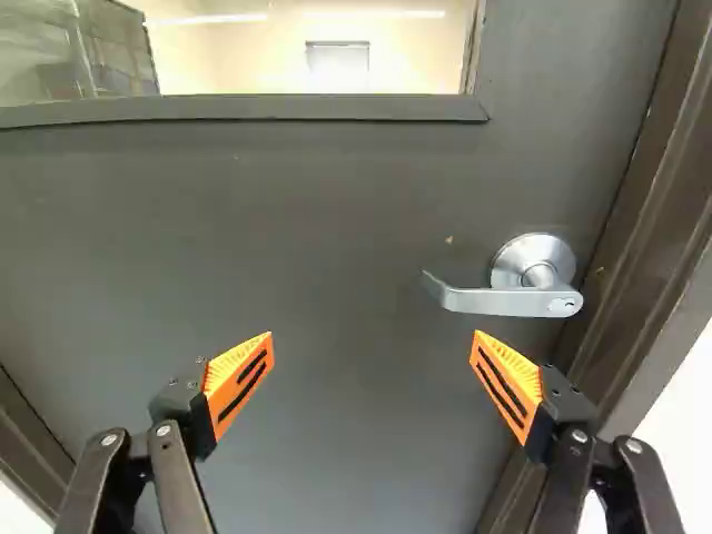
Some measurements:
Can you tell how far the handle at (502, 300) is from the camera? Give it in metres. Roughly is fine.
About 0.24 metres.
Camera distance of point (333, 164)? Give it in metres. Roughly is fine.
About 0.27 metres.
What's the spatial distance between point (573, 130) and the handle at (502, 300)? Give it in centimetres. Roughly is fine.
About 17 centimetres.
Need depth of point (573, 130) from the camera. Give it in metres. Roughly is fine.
About 0.24 metres.
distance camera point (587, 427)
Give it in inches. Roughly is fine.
About 4 inches.
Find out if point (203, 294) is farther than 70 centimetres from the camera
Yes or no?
No.
